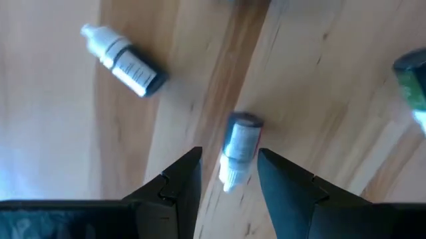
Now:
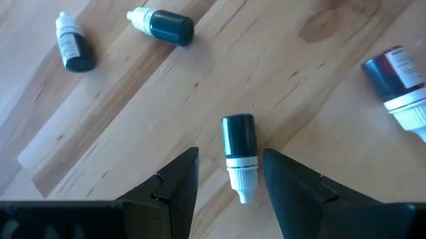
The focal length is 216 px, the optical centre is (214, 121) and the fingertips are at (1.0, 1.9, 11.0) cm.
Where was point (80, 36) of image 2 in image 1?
[134, 47]
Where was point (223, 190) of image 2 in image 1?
[406, 135]
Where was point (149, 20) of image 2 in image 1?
out of view
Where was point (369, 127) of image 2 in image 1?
out of view
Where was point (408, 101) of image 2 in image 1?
out of view
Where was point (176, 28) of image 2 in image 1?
out of view
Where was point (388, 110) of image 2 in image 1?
out of view
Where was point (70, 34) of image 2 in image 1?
[127, 52]
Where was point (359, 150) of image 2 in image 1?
out of view
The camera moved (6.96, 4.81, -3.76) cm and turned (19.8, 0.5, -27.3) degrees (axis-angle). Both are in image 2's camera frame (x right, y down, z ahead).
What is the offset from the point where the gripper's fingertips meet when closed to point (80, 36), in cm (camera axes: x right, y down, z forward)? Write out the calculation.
Same point in image 1: (134, 47)
Lens distortion: small
Corrected for the turn = (134, 47) rotated by (-19.8, -0.5, 27.3) degrees = (161, 95)
Parallax in x = 161 − 80 = 81 px
Pixels from centre = 161 − 214 = -53 px
Depth = (focal length × move right − pixels from centre × move ahead) ÷ parallax = (216 × 6.96 − (-53) × (-3.76)) ÷ 81 = (1503.36 − 199.28) ÷ 81 = 1304.08 ÷ 81 = 16.1 cm
Right of the camera = (x − centre x) × depth ÷ focal length = (80 − 214) × 16.1 ÷ 216 = -10.0 cm
Down from the camera = (y − centre y) × depth ÷ focal length = (36 − 121) × 16.1 ÷ 216 = -6.3 cm
Offset = (right, down, depth) − fingertips = (-10.0, -6.3, 16.1) − (1.0, 1.9, 11.0) = (-11.0, -8.2, 5.1) cm
Between the fingers? no
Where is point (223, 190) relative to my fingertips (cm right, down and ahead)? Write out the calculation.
Same point in image 1: (406, 135)
Lens distortion: small
Corrected for the turn = (406, 135) rotated by (-19.8, -0.5, 27.3) degrees = (384, 317)
Parallax in x = 384 − 223 = 161 px
Pixels from centre = 384 − 214 = 170 px
Depth = (focal length × move right − pixels from centre × move ahead) ÷ parallax = (216 × 6.96 − 170 × (-3.76)) ÷ 161 = (1503.36 − (-639.2)) ÷ 161 = 2142.56 ÷ 161 = 13.3 cm
Right of the camera = (x − centre x) × depth ÷ focal length = (223 − 214) × 13.3 ÷ 216 = 0.6 cm
Down from the camera = (y − centre y) × depth ÷ focal length = (190 − 121) × 13.3 ÷ 216 = 4.2 cm
Offset = (right, down, depth) − fingertips = (0.6, 4.2, 13.3) − (1.0, 1.9, 11.0) = (-0.4, 2.3, 2.3) cm
Between the fingers? no
